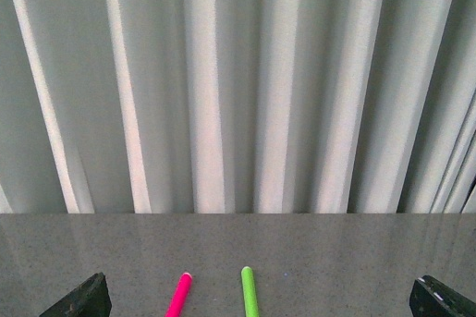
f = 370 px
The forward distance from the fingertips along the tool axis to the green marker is 23.3 centimetres.
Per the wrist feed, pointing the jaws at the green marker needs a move down.
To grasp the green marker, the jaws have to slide right.
